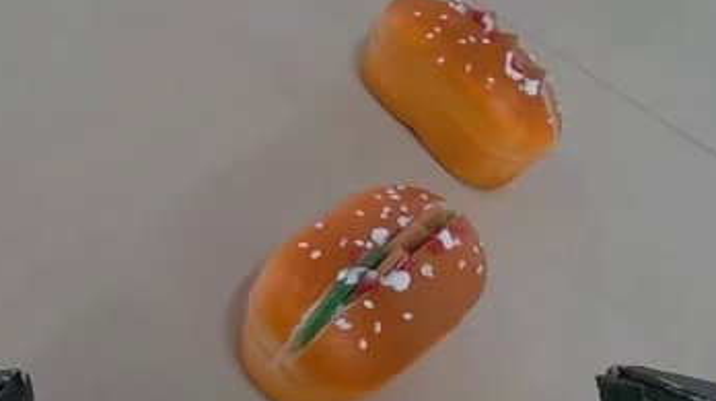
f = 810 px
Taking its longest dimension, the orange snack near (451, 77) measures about 70 mm.
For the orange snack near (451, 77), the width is 43 mm.
